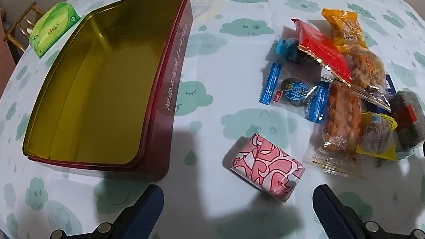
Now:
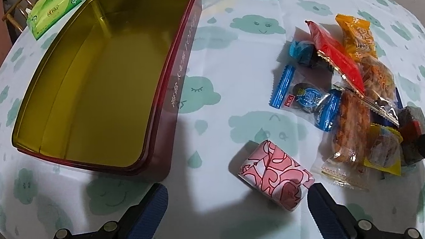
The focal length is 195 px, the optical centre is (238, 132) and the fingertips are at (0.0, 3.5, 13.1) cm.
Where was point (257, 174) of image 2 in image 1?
[247, 166]
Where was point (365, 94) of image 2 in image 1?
[353, 83]
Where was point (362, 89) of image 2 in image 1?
[348, 78]
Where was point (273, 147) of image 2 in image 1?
[261, 140]
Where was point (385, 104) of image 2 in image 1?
[375, 90]
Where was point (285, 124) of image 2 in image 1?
[275, 119]
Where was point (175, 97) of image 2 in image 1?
[170, 101]
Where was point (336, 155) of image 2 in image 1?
[326, 144]
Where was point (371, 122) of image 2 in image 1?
[363, 110]
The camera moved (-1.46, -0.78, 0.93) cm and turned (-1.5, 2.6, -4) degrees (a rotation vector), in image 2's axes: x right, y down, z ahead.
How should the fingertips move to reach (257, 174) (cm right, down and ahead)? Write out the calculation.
In image 1: (247, 166)
Lens distortion: small
Corrected for the turn = (247, 166) rotated by (1.5, -2.6, 4) degrees = (236, 161)
Disparity in x = 236 - 257 = -21 px
Pixels from centre = 236 - 238 = -2 px
Depth = (focal length × move right - pixels from centre × move ahead) / disparity = (195 × (-1.46) - (-2) × 0.93) / (-21) = (-284.7 - (-1.86)) / (-21) = -282.84 / (-21) = 13.5 cm
Right of the camera = (x - centre x) × depth / focal length = (257 - 238) × 13.5 / 195 = 1.3 cm
Down from the camera = (y - centre y) × depth / focal length = (174 - 132) × 13.5 / 195 = 2.9 cm
Offset = (right, down, depth) - fingertips = (1.3, 2.9, 13.5) - (0.0, 3.5, 13.1) = (1.3, -0.6, 0.4) cm
Between the fingers? maybe
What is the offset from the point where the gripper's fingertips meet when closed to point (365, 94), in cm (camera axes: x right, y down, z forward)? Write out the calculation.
In image 1: (353, 83)
Lens distortion: too large to triangulate
Depth ≈ 15.9 cm
Right of the camera ≈ 12.4 cm
Down from the camera ≈ -3.7 cm
Offset = (right, down, depth) - fingertips = (12.4, -3.7, 15.9) - (0.0, 3.5, 13.1) = (12.4, -7.2, 2.8) cm
Between the fingers? no
